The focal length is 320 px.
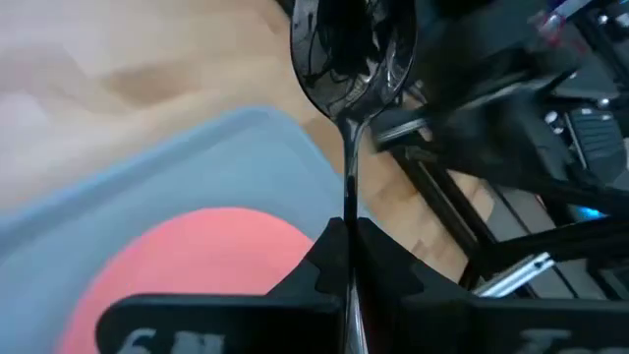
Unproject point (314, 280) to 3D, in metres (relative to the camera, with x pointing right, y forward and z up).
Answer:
(0.000, 0.064, -0.020)

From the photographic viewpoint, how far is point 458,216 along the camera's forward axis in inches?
24.02

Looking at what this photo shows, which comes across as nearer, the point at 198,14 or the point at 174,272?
the point at 174,272

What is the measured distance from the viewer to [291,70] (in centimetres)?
53.4

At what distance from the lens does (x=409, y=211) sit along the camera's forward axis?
558 mm

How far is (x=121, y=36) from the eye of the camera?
0.37 m

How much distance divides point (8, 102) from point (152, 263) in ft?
0.63

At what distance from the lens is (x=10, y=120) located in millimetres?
274

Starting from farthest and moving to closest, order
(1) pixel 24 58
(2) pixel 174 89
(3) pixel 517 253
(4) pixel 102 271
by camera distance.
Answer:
(3) pixel 517 253 > (2) pixel 174 89 > (1) pixel 24 58 > (4) pixel 102 271

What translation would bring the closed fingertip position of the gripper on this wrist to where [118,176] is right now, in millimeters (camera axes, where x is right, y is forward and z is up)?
(-189, 174, 22)

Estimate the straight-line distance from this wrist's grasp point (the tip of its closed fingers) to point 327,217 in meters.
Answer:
0.33

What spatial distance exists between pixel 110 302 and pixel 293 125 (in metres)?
0.32

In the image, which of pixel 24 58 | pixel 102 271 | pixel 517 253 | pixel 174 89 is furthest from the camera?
pixel 517 253

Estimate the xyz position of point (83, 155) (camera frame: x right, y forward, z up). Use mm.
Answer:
(-220, 295, 23)

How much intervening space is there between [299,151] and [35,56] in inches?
11.93

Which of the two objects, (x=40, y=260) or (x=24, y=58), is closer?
(x=40, y=260)

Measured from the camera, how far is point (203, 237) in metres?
0.31

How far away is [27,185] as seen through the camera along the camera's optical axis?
261 mm

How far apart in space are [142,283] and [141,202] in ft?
0.26

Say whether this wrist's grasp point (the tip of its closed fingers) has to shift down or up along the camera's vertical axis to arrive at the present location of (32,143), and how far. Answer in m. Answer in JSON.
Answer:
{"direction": "up", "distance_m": 0.052}

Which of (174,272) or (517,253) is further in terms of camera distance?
(517,253)

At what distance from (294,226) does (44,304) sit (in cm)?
24.1

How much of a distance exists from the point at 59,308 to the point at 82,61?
0.25 m

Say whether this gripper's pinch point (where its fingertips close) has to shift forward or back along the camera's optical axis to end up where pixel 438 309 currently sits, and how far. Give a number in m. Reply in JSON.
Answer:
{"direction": "back", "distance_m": 0.066}

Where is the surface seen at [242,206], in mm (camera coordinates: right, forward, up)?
(-87, 371, -30)

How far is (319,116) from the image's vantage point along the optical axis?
1.718 ft

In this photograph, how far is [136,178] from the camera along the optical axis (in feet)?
0.98
